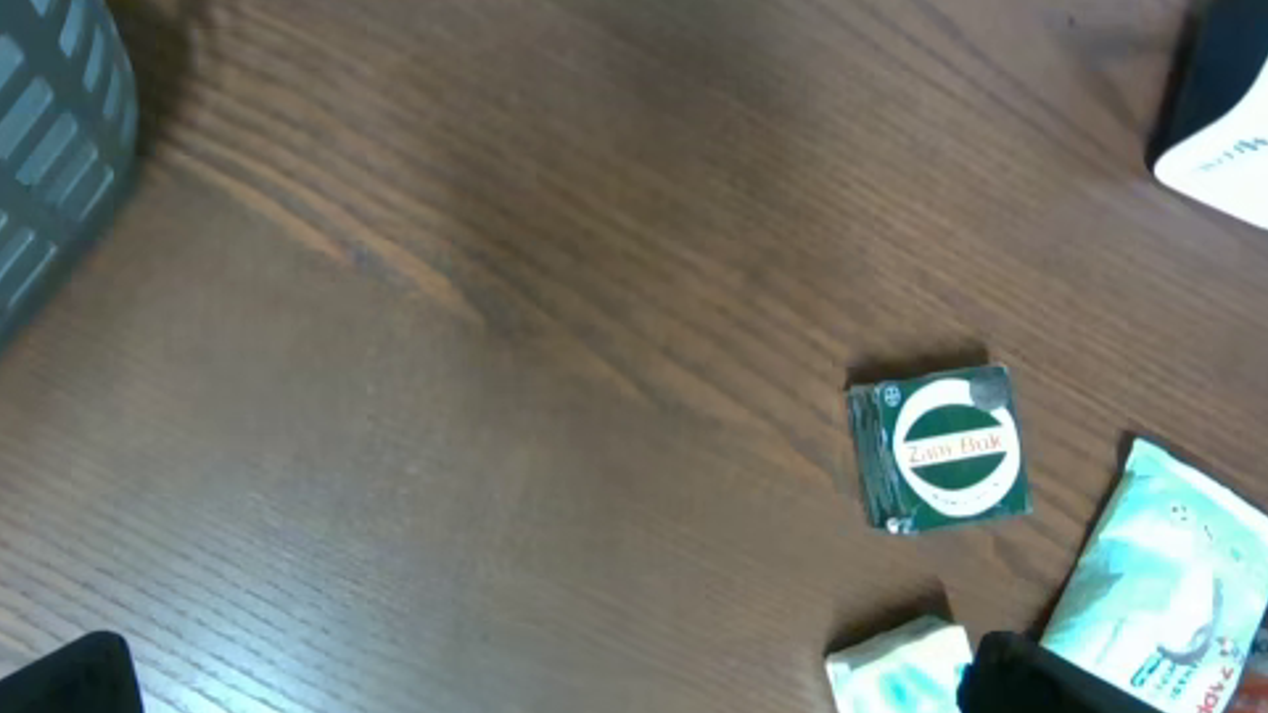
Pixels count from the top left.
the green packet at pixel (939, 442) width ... 6.4 cm
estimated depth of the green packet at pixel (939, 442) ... 34.4 cm
